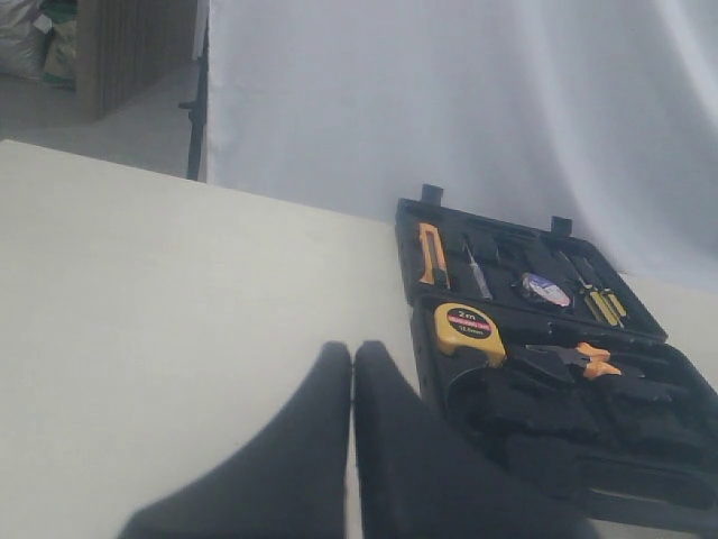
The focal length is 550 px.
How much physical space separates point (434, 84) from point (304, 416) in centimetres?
60.5

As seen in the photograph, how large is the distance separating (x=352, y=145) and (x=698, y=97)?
39.7cm

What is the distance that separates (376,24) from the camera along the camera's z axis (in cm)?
61.0

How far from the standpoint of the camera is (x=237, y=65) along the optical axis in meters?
0.641

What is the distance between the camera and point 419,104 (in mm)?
653

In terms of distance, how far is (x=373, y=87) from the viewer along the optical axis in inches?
25.38

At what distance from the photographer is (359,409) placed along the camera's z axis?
90 millimetres

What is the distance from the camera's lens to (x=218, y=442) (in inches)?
13.57

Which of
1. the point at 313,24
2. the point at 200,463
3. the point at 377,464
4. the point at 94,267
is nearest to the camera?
the point at 377,464

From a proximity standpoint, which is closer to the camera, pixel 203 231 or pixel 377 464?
pixel 377 464

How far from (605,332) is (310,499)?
0.494 meters

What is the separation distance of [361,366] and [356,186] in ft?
2.009

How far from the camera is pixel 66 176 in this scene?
579mm

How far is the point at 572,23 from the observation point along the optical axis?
60.6cm

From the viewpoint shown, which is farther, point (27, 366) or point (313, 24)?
point (313, 24)

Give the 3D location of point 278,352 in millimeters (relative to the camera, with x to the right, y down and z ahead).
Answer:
(-61, 83, 428)

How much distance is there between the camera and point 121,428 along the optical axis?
34.0 centimetres

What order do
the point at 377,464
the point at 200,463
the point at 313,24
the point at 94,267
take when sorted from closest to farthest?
1. the point at 377,464
2. the point at 200,463
3. the point at 94,267
4. the point at 313,24

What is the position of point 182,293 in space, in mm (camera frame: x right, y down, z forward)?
(-146, 41, 462)

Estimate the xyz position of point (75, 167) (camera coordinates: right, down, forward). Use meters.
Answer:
(-0.303, -0.083, 0.601)

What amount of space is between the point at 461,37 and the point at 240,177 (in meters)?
0.315

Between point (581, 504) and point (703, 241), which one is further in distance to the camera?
point (703, 241)

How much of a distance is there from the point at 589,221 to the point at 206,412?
0.531 m
